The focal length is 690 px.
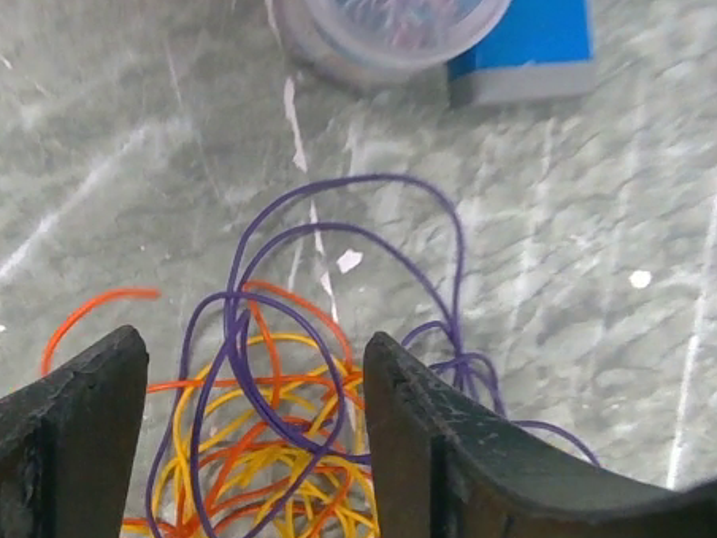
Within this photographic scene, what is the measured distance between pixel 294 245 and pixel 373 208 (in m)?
0.030

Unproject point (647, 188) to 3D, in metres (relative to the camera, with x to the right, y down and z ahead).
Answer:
(0.106, -0.030, 0.265)

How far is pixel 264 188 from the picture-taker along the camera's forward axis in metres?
0.224

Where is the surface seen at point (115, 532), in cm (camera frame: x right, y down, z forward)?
(-4.4, 4.8, 12.0)

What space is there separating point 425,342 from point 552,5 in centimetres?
11.8

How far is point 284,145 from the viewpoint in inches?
8.86

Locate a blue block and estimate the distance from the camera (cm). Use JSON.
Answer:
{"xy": [530, 18], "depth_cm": 22.3}

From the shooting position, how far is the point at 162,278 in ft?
0.711

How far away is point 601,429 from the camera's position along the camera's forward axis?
26.7 centimetres

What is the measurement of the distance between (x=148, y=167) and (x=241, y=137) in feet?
0.105

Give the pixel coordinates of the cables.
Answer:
(275, 495)

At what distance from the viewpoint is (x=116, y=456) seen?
0.395 feet

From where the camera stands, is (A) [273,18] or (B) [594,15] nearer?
(A) [273,18]

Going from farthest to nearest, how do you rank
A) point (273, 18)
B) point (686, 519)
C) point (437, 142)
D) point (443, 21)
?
point (437, 142) > point (273, 18) > point (443, 21) > point (686, 519)

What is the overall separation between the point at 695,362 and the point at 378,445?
19.4cm

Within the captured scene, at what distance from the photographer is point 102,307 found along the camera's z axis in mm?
212

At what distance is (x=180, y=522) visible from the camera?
0.223 metres

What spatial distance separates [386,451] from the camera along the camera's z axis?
0.119m
